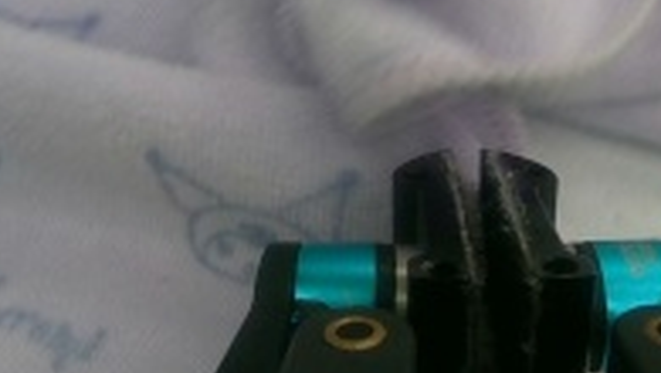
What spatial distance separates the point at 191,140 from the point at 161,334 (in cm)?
2.7

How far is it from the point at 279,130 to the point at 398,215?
0.083 ft

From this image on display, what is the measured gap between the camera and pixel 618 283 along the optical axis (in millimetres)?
76

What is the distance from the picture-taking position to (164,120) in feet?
0.354

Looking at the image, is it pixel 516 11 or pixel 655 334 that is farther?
pixel 516 11

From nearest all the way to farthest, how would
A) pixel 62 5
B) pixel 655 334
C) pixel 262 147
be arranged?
pixel 655 334 < pixel 262 147 < pixel 62 5

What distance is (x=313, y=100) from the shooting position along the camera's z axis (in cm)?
11.8

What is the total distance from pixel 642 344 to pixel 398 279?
0.026 meters

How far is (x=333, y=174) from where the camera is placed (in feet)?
0.363

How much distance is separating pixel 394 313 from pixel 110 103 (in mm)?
57

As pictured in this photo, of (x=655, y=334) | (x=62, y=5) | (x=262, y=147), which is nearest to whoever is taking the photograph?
(x=655, y=334)

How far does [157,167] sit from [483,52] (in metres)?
0.053

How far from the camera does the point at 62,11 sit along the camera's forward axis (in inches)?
5.44

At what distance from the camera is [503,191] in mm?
91

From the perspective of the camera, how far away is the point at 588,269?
0.074 metres

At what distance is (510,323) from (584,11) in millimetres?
66

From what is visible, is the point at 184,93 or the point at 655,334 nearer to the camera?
the point at 655,334

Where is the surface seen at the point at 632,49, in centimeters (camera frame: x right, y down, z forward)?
(4.8, -2.2, 11.4)

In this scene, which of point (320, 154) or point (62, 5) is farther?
point (62, 5)

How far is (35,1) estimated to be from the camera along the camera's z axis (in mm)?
139

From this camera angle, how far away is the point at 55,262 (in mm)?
103

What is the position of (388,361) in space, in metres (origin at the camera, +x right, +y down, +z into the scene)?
(0.005, 0.016, 0.066)

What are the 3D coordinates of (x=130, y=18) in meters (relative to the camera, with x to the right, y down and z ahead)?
(-0.036, -0.030, 0.136)
